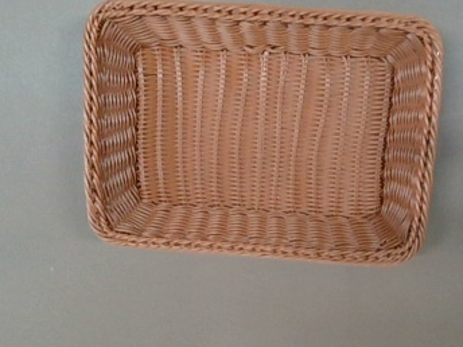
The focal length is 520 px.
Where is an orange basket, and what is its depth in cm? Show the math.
Position in the image: (253, 129)
Endpoints: (85, 120), (434, 142)
Apparent size = √((434 - 85)² + (142 - 120)²) = 350 px
Physical size ≈ 34.4 cm
Depth = focal length × physical size / apparent size = 520 × 34.4 / 350 = 51.1 cm
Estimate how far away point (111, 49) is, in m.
0.526
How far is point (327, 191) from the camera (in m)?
0.577
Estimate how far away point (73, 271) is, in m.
0.607
